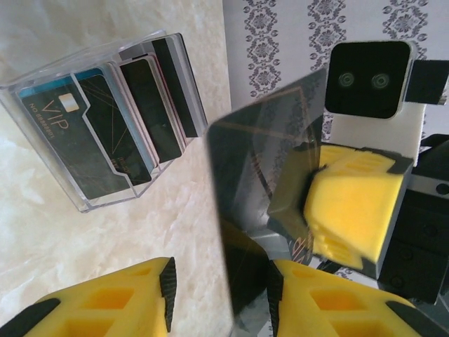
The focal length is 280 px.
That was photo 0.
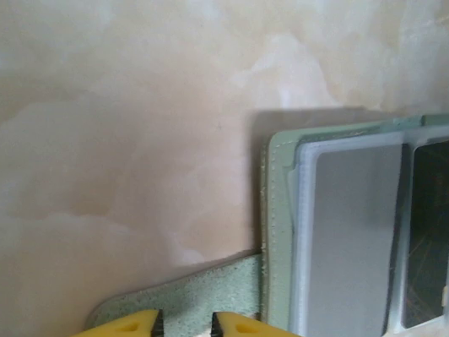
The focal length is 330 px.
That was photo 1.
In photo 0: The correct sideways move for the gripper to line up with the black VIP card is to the left.
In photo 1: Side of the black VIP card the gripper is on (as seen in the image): left
